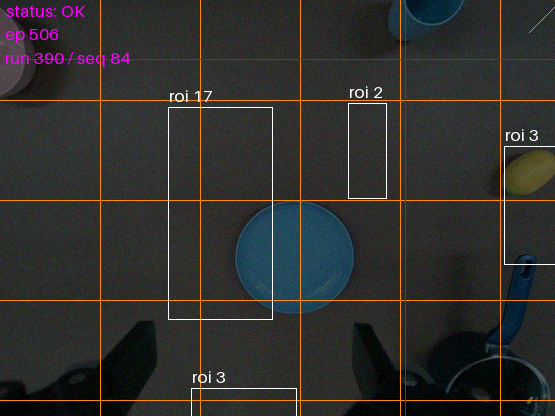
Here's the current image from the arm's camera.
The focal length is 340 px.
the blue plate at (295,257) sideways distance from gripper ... Right by 42mm
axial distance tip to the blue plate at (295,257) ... 410mm
